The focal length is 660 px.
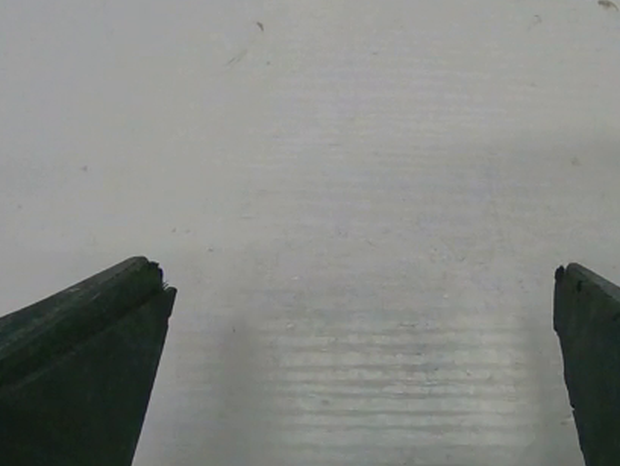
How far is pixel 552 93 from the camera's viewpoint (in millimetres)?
196

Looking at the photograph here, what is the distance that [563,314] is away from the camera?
13.6 cm

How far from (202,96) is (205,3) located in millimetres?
38

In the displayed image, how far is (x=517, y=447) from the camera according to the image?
0.547 feet

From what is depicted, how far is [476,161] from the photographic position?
0.636ft

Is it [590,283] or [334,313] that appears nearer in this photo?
[590,283]

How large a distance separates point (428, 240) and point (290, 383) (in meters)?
0.06

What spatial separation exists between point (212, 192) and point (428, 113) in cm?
7.1

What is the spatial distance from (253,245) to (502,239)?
0.240 ft

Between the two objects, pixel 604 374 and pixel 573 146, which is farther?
pixel 573 146

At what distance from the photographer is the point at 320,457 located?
6.91 inches

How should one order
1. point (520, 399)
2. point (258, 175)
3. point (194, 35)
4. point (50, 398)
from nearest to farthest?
point (50, 398)
point (520, 399)
point (258, 175)
point (194, 35)

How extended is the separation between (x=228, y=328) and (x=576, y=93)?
0.13 m

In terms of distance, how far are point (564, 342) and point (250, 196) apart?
0.10 metres

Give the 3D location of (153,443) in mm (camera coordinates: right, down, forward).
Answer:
(-42, 57, 185)

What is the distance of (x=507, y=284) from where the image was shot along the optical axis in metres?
0.18

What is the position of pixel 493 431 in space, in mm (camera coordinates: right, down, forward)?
(48, 52, 169)

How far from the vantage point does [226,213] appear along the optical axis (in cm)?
20.4

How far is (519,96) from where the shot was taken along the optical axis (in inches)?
7.80

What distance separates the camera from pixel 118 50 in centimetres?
23.2

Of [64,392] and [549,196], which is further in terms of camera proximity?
[549,196]

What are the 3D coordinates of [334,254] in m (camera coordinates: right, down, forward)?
(0.008, 0.006, 0.193)

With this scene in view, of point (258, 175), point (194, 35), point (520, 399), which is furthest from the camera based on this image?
point (194, 35)
